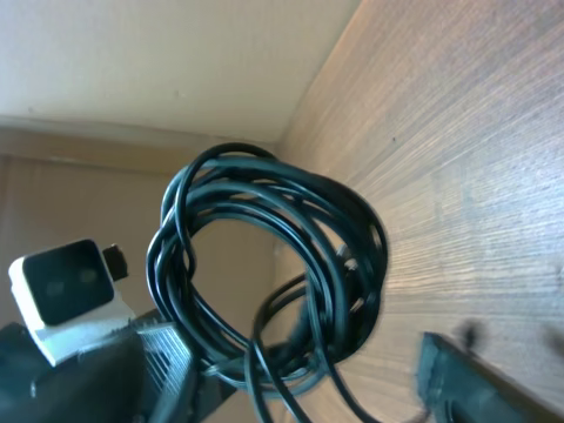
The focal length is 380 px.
more remote of the surface at (284, 201) and the surface at (201, 17): The surface at (201, 17)
more remote of the surface at (404, 147) and the surface at (300, 54): The surface at (300, 54)
3D distance between the surface at (150, 91) and the surface at (404, 147): 0.557 m
the surface at (366, 401)/the surface at (150, 91) farther from lens: The surface at (150, 91)
the surface at (85, 389) depth (from camera): 0.065 m
true distance the surface at (300, 54) to the surface at (201, 17): 0.167 m
